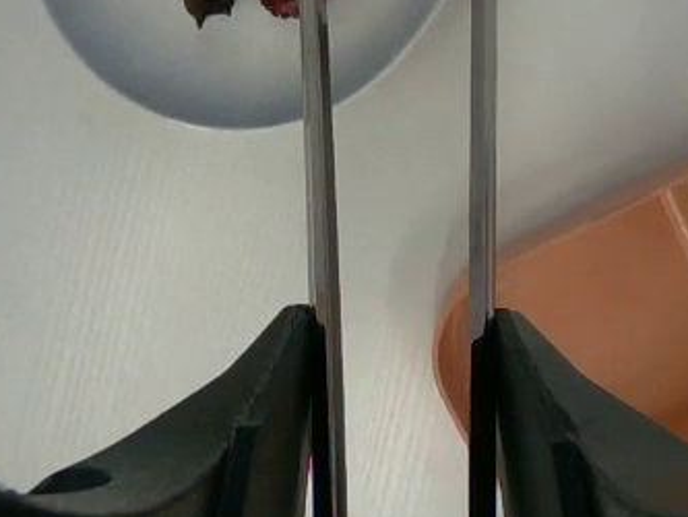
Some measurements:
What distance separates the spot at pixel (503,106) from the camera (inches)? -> About 13 in
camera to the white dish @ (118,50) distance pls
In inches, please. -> About 13 in
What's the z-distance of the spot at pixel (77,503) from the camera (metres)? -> About 0.07 m
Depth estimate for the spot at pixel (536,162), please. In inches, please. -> About 13 in
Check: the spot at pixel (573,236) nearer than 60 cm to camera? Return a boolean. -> True
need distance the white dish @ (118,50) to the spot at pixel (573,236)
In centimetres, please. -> About 20 cm
